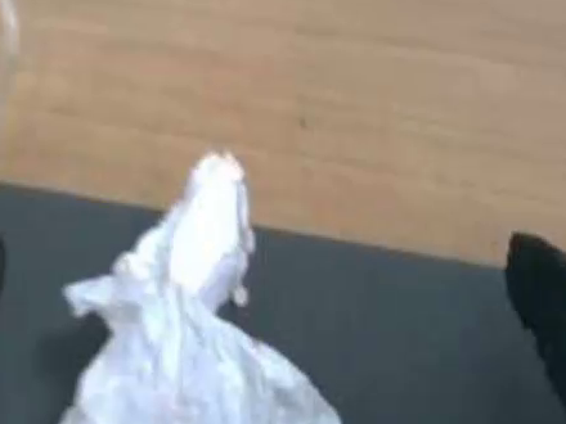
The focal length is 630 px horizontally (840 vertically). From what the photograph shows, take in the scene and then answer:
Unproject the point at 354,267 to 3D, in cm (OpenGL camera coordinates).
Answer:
(2.2, -1.4, -20.3)

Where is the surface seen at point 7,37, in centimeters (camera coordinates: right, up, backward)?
(-10.2, 4.8, -22.4)

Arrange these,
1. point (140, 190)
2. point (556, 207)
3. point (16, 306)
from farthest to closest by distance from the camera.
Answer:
point (556, 207) > point (140, 190) > point (16, 306)

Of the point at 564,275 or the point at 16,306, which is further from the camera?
the point at 16,306

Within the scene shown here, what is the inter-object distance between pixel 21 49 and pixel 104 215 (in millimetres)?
76

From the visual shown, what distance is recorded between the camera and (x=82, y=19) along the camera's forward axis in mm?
248

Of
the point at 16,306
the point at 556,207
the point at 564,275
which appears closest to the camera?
the point at 564,275

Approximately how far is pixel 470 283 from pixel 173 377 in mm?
120

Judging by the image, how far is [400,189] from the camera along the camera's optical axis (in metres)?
0.231

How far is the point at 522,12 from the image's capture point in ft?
1.081

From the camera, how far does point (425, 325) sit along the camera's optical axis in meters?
0.196

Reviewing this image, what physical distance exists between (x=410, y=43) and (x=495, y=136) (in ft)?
0.168

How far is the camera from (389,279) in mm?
203

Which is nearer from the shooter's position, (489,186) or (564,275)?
(564,275)

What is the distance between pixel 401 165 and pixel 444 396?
77mm

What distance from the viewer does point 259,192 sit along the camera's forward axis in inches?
8.43

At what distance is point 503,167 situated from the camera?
0.829 feet

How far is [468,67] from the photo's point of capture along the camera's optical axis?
288mm

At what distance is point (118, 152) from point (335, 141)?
0.080 m

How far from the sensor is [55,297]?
17.0cm

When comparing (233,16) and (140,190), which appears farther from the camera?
(233,16)

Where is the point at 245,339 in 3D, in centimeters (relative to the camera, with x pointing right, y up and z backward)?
(-0.8, -2.0, -12.6)

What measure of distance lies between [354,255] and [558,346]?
0.094m
